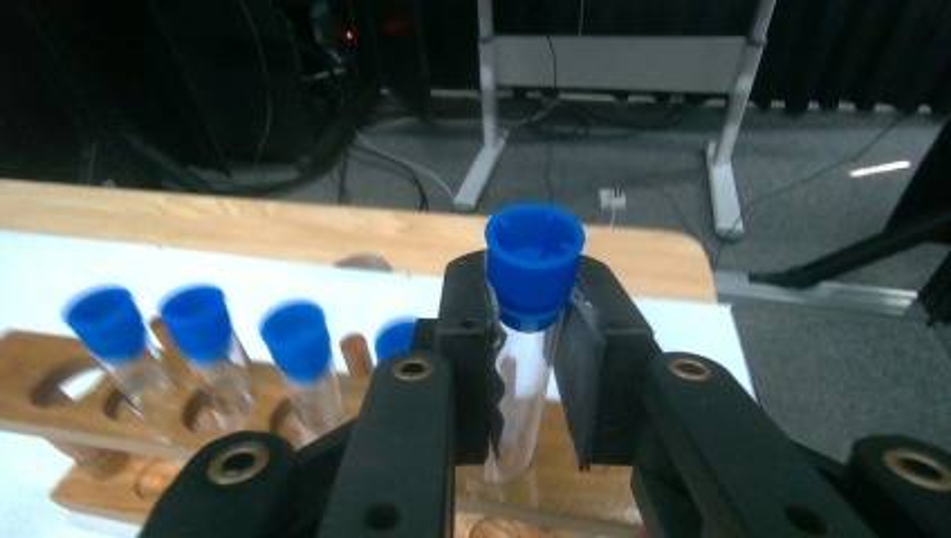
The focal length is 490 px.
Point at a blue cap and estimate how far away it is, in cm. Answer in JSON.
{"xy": [532, 232], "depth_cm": 7.7}
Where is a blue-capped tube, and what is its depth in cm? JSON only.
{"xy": [294, 335], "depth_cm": 12.5}
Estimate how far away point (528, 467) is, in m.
0.120
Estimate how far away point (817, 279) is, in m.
1.090
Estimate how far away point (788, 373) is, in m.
1.005
